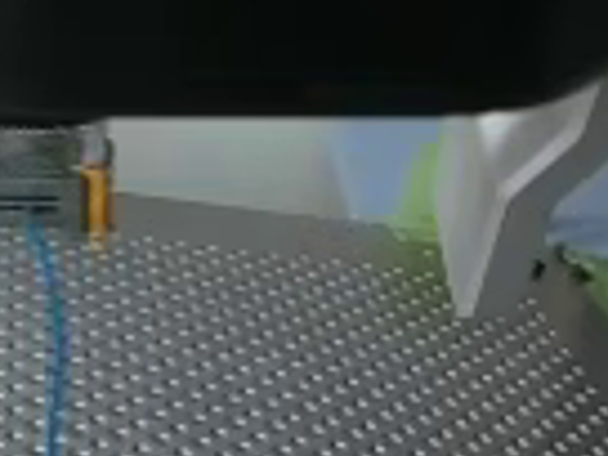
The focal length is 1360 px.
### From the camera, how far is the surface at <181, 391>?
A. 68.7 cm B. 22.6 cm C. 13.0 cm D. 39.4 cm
A

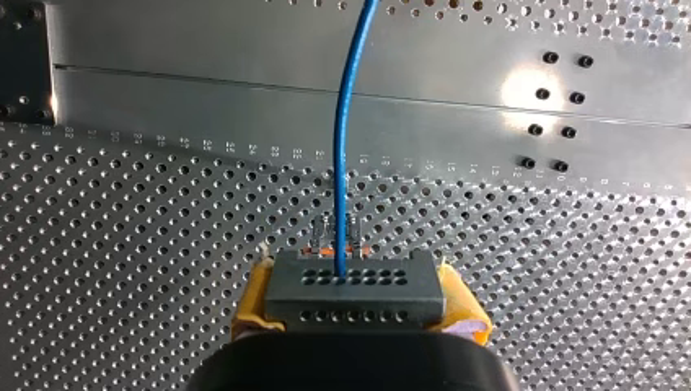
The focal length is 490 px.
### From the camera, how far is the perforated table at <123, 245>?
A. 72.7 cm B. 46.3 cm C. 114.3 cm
B

